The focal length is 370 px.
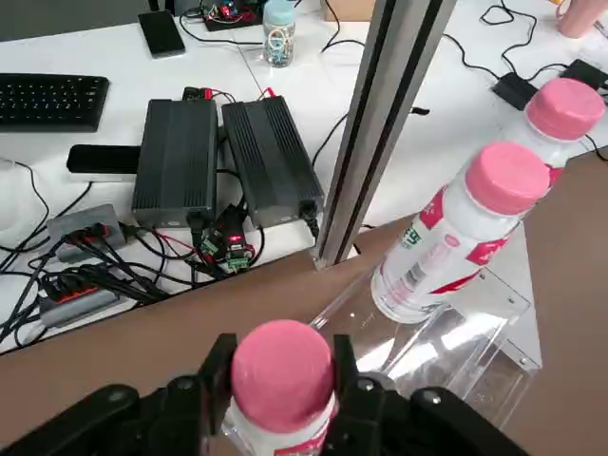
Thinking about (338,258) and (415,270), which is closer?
(415,270)

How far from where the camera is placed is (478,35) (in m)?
0.958

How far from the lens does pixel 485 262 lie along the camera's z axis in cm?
23.2

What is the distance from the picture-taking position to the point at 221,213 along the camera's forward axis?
2.041 feet

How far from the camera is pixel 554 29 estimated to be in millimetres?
1001

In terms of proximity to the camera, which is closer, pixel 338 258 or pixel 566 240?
pixel 338 258

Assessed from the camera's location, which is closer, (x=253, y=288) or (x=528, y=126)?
(x=528, y=126)

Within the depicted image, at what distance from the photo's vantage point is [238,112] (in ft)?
2.199

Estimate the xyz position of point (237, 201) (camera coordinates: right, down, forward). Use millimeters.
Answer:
(-118, -54, 637)

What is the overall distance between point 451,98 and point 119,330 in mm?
797

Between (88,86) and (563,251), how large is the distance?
938 mm

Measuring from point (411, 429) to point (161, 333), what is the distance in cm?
48.1

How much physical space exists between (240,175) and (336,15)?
23.19 inches

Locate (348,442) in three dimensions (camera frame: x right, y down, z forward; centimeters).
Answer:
(0.9, 4.4, 7.7)

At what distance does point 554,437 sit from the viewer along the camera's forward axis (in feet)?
1.584

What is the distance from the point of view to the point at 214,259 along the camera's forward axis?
0.574 meters

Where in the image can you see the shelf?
(446, 327)

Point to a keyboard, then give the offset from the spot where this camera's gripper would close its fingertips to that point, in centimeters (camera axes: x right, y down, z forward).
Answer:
[51, 100], offset (-47.7, -30.5, 54.2)

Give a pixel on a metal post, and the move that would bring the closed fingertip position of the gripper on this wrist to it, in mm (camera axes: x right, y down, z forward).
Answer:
(381, 114), offset (71, -149, 148)

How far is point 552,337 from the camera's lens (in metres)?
0.552
